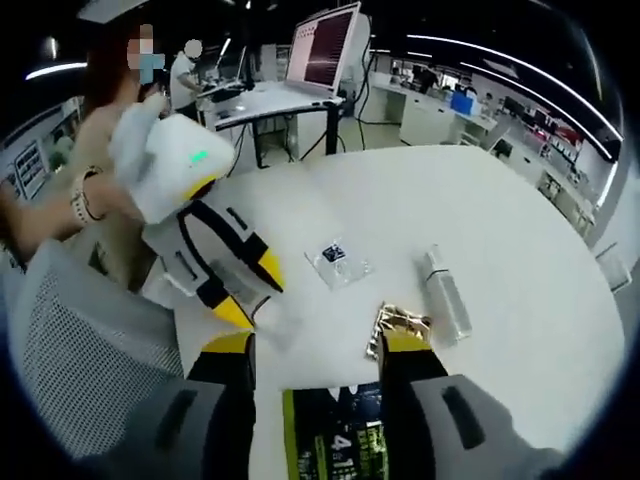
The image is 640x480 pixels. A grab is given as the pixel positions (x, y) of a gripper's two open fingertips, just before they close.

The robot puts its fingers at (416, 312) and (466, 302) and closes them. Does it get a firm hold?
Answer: Yes

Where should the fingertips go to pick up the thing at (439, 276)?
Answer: [[416, 307], [465, 301]]

